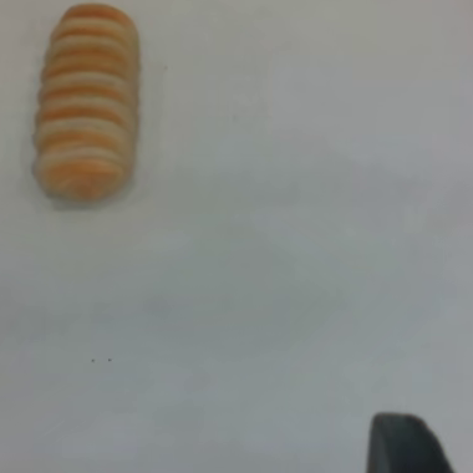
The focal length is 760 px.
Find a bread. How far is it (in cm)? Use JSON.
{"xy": [86, 121], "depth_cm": 46.9}
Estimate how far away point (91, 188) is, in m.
0.469
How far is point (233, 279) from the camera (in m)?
0.467
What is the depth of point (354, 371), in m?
0.442
